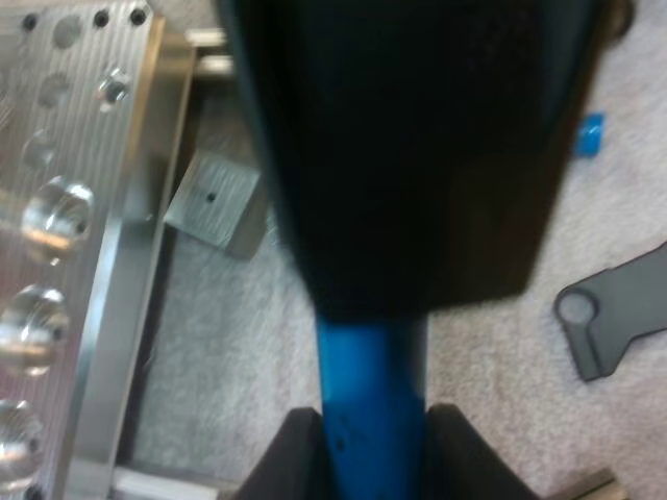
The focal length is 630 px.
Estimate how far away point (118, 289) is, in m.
0.298
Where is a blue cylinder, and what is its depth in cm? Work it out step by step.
Location: (370, 400)
Opposite edges: (322, 407), (424, 407)
Size in pixels = 424 - 322 = 102 px
Real size ~ 1.4 cm
Depth = focal length * real size / size in pixels = 630 * 1.4 / 102 = 8.6 cm
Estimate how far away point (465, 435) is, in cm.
8.5
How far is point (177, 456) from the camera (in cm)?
32.1
